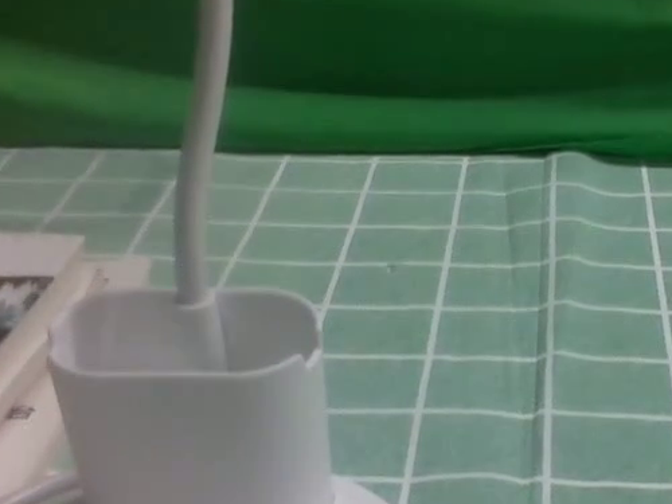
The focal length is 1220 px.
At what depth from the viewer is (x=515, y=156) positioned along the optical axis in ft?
2.054

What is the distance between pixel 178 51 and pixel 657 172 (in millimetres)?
250

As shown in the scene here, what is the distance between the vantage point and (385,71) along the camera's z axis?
63.5cm

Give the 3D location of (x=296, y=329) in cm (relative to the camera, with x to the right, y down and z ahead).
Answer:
(-1.1, 2.1, 33.8)

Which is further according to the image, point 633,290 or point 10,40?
point 10,40

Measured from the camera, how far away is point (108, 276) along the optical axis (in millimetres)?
528

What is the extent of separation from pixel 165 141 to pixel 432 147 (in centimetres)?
13.7

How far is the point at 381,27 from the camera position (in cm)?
62.4

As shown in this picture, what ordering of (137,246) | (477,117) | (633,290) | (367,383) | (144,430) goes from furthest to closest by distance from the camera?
(477,117) > (137,246) > (633,290) > (367,383) > (144,430)

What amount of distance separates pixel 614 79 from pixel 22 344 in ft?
1.058

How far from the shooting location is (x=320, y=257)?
0.546 m

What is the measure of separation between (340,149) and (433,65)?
0.064 meters

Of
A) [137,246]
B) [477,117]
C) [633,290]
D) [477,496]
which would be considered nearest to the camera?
[477,496]

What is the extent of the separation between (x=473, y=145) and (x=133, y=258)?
18.8cm

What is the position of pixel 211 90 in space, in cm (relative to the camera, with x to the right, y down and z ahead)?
(-2.9, -3.8, 30.3)

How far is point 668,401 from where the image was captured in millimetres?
428

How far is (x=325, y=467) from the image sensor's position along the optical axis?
0.343 metres

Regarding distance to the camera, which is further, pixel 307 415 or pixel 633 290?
pixel 633 290

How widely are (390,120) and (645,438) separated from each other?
0.274 metres

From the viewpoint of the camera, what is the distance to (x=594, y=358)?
45.7 cm

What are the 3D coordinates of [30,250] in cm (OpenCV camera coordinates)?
(-11.7, 0.1, 50.0)

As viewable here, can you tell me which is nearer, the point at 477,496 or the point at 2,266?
the point at 477,496

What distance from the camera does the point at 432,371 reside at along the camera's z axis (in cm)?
46.0
